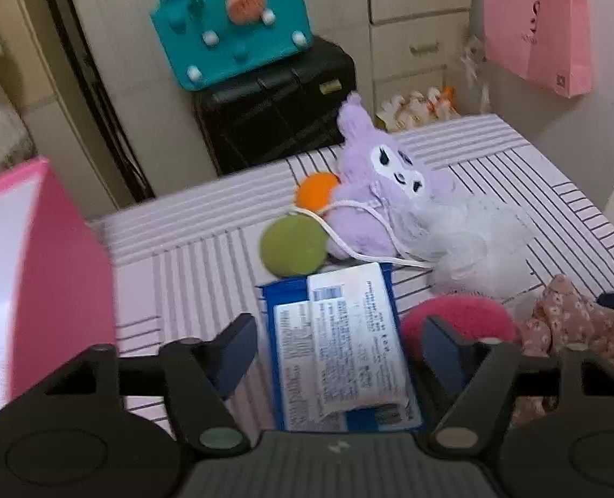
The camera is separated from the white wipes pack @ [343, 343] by 20.6 cm.
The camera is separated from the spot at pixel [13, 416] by 5.4 cm.
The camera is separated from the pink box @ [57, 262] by 18.5 cm.
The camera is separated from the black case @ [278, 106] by 76.9 cm.
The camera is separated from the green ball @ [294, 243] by 24.0 cm.
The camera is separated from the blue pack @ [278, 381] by 21.1 cm.
